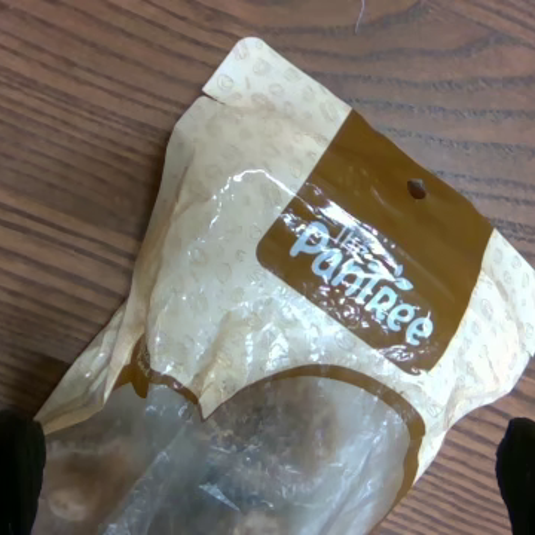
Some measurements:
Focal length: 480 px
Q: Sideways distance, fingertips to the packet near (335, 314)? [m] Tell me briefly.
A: Just about 0.022 m to the right.
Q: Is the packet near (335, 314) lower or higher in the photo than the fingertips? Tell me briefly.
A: The packet near (335, 314) is higher in the photo.
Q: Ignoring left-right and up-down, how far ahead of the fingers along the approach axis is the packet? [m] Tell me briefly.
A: Around 0.060 m to go.
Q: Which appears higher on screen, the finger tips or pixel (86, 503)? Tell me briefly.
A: The finger tips are higher in the frame.
